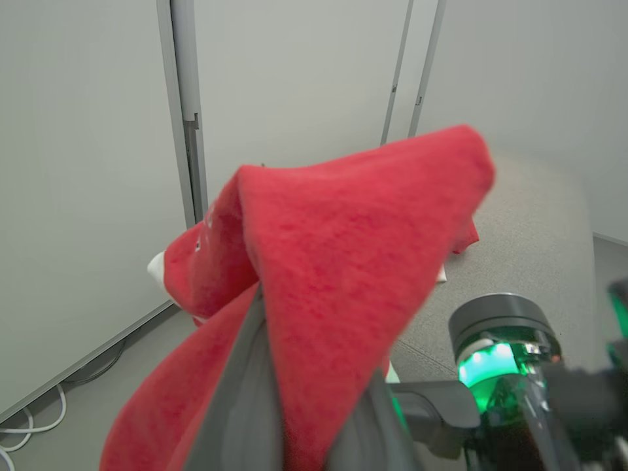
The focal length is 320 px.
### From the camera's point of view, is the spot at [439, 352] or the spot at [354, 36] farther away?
the spot at [354, 36]

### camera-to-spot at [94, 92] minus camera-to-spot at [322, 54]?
roughly -43.8 cm

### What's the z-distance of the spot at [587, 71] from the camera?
roughly 100.1 cm

